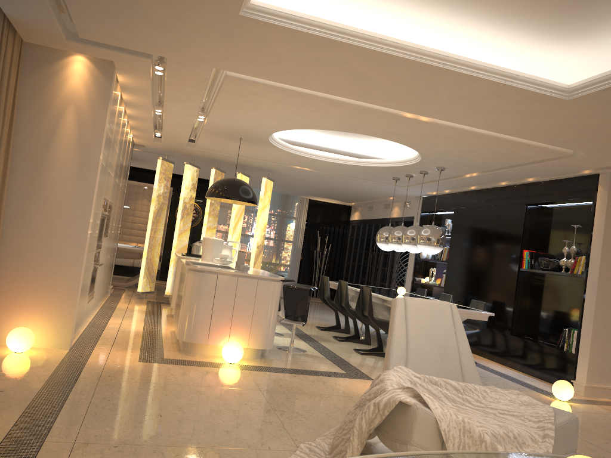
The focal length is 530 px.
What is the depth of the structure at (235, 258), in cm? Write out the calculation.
Edges: (228, 240), (236, 269)
True size ~ 34.1 cm
Size in pixels = sqrt((236 - 228)**2 + (269 - 240)**2) = 30 px
Distance from the camera = focal length * true size / size in pixels = 530 * 34.1 / 30 = 602.4 cm
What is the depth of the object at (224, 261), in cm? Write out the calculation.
Edges: (213, 259), (233, 262)
True size ~ 26.3 cm
Size in pixels = sqrt((233 - 213)**2 + (262 - 259)**2) = 20 px
Distance from the camera = focal length * true size / size in pixels = 530 * 26.3 / 20 = 697.0 cm
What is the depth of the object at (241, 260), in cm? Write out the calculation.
Edges: (241, 250), (239, 270)
True size ~ 22.0 cm
Size in pixels = sqrt((241 - 239)**2 + (270 - 250)**2) = 20 px
Distance from the camera = focal length * true size / size in pixels = 530 * 22.0 / 20 = 583.0 cm
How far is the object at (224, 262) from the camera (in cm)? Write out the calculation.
Edges: (213, 260), (233, 263)
True size ~ 25.8 cm
Size in pixels = sqrt((233 - 213)**2 + (263 - 260)**2) = 20 px
Distance from the camera = focal length * true size / size in pixels = 530 * 25.8 / 20 = 683.7 cm
